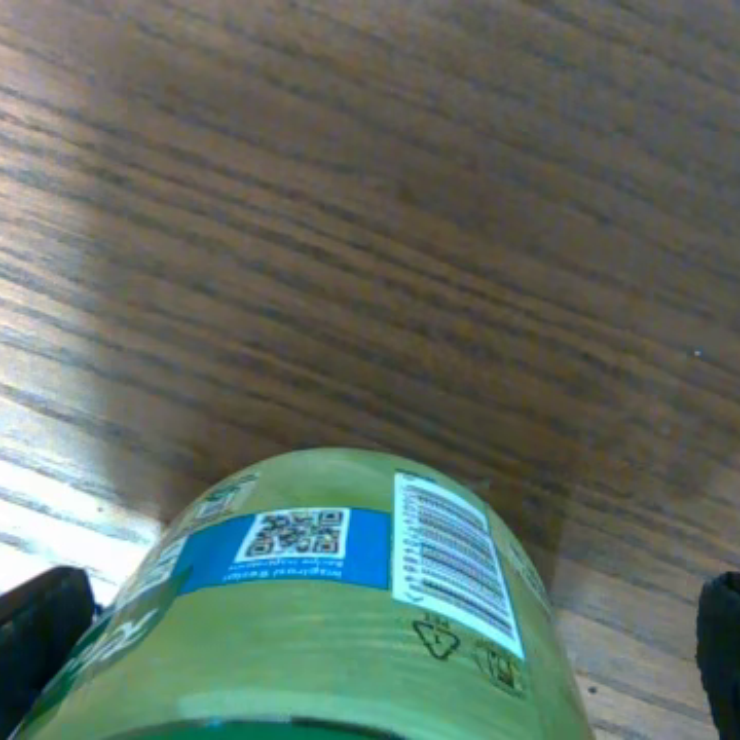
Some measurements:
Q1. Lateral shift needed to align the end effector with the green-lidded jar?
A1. left by 5 mm

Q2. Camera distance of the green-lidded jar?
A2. 64 mm

